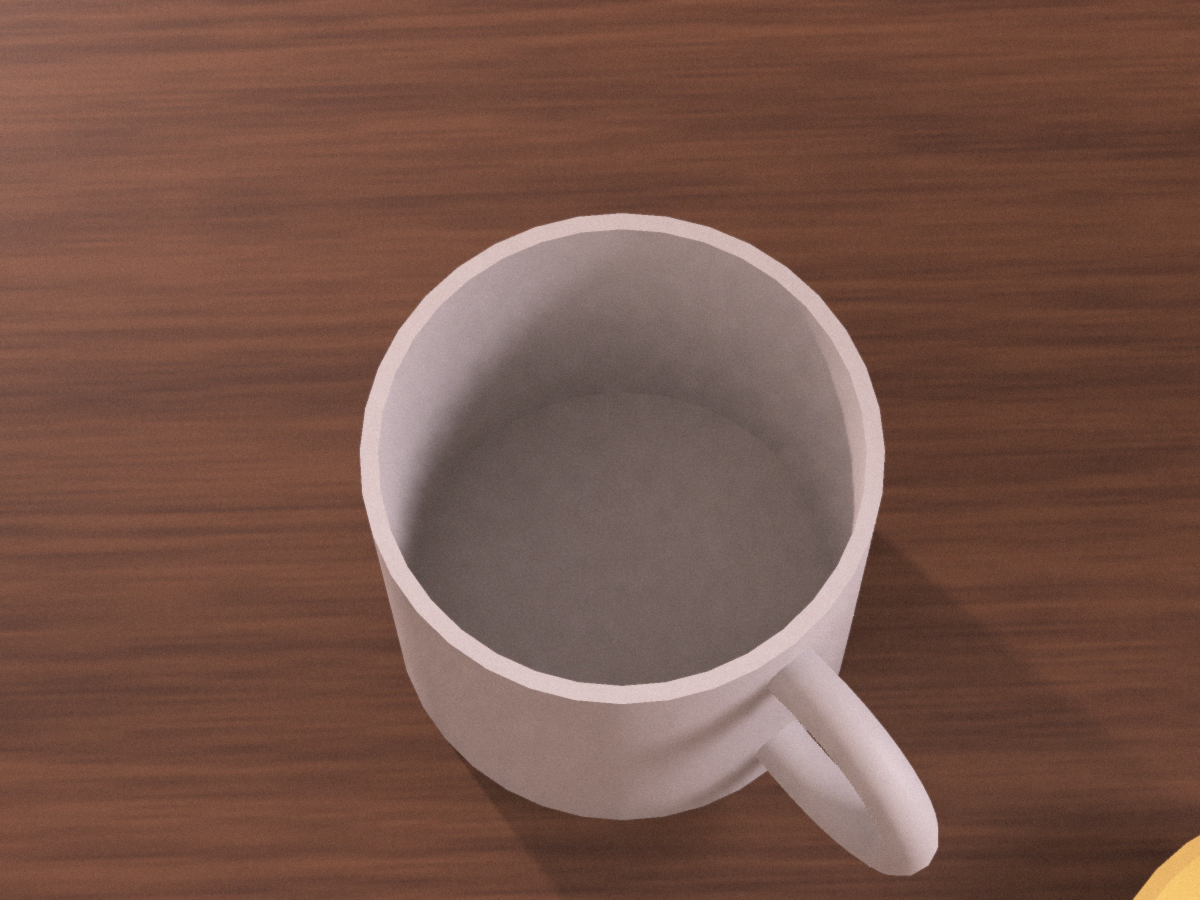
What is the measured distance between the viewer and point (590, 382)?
0.553 meters

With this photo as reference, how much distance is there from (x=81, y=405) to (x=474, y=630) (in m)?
0.091

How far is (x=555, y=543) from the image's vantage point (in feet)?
1.797

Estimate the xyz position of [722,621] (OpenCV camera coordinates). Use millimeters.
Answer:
(23, 32, 542)

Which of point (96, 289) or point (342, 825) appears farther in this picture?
point (96, 289)

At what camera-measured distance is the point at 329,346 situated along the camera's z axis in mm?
567

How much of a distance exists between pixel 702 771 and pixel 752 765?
0.017m

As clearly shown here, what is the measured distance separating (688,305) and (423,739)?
0.096 meters

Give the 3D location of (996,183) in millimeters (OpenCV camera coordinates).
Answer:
(80, -53, 578)

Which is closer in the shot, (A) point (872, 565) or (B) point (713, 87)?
(A) point (872, 565)

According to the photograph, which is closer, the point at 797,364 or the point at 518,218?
the point at 797,364

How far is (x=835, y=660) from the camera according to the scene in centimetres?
51.6

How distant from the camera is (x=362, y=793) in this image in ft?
1.755

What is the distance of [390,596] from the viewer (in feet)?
1.621

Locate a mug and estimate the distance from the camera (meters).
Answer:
(638, 529), 0.549 meters

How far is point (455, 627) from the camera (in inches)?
18.30

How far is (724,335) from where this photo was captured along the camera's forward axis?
521mm

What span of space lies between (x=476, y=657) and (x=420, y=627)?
0.015 metres
